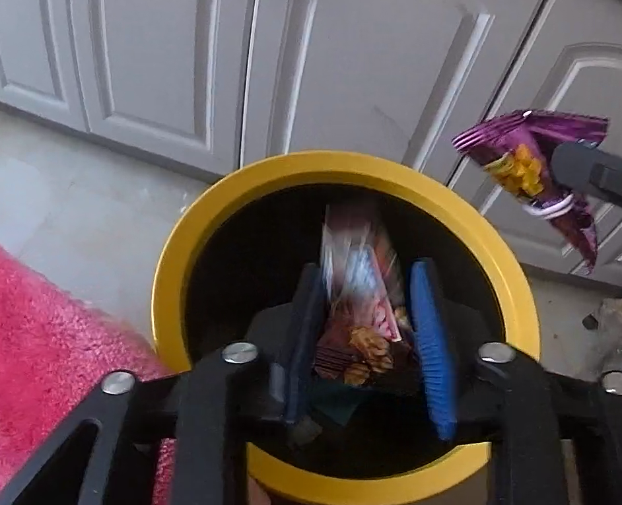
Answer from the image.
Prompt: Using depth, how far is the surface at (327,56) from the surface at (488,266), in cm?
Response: 41cm

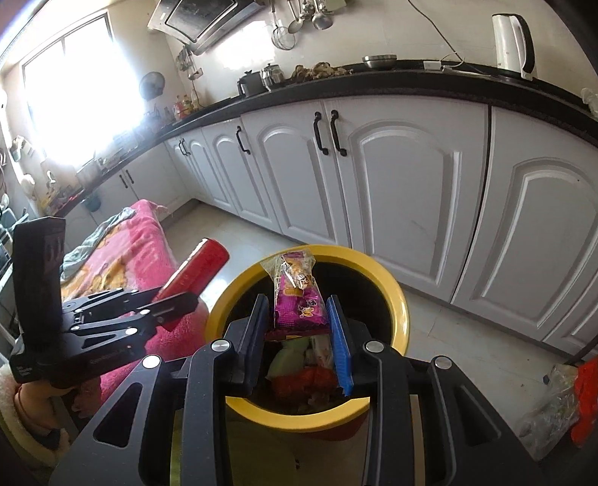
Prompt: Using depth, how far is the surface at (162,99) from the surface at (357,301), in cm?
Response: 256cm

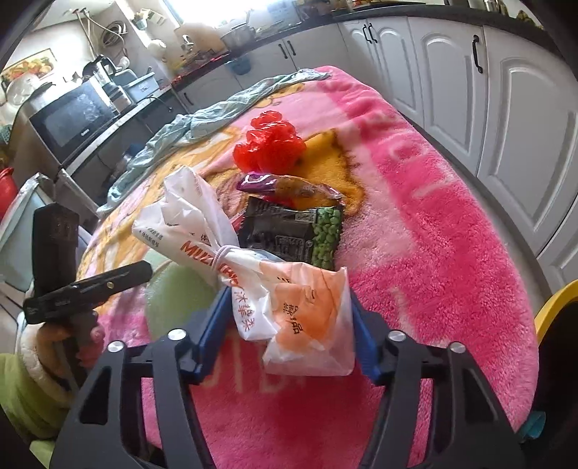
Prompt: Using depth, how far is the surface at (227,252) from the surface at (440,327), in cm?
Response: 13cm

